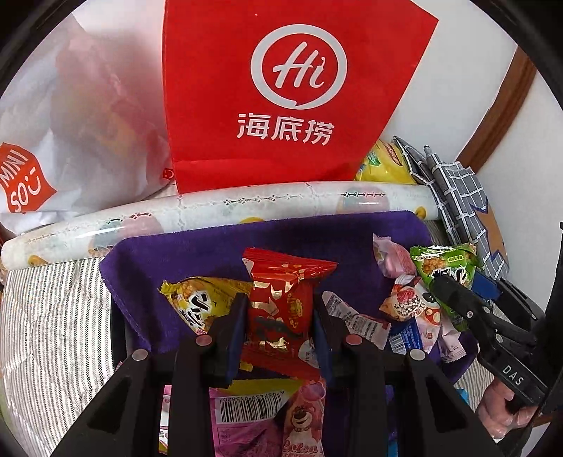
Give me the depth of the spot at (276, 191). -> 19.6 centimetres
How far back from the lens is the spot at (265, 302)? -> 10.0 centimetres
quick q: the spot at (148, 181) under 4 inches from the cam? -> no
